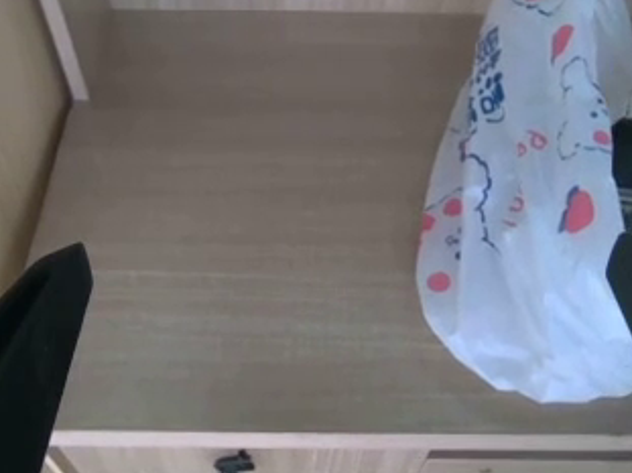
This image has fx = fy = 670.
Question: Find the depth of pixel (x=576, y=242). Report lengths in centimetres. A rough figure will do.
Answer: 41 cm

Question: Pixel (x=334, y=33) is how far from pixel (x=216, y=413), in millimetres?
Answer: 432 mm

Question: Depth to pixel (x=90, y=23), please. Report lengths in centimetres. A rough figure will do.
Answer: 64 cm

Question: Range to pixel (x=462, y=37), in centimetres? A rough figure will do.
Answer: 72 cm

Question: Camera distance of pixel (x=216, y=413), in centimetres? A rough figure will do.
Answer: 45 cm

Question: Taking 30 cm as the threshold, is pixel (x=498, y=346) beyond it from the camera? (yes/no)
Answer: yes

